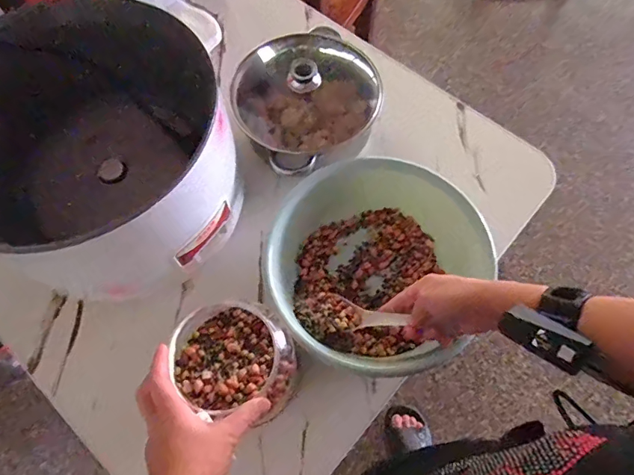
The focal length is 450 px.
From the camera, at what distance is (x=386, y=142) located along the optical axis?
78.9 centimetres

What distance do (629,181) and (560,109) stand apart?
50.3 cm

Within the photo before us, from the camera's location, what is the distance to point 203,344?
54.3 centimetres

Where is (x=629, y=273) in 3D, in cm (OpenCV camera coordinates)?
(102.2, 11.8, 147.3)

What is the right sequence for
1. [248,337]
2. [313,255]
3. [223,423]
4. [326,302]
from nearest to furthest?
[223,423], [248,337], [326,302], [313,255]

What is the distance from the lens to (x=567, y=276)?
1.464 m

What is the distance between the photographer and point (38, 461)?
4.098 ft

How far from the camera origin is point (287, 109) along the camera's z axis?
74.8 centimetres

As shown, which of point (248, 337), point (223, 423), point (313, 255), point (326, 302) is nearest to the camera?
point (223, 423)

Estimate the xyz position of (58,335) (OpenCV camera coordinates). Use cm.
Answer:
(-37.9, 14.4, 66.2)

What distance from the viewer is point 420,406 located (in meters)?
0.534

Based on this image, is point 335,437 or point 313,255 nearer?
point 335,437

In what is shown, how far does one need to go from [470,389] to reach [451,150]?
414mm

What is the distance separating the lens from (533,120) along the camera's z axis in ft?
6.608

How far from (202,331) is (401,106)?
0.507m

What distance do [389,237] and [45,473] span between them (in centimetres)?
120.8

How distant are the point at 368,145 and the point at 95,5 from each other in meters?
0.455

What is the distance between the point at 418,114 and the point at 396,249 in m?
0.262

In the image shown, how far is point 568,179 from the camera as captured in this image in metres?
1.581

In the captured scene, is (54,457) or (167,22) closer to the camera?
(167,22)

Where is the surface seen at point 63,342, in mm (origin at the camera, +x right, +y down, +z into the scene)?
(-372, 155, 664)

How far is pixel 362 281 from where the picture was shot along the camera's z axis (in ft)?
2.215

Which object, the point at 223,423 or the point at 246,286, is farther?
the point at 246,286
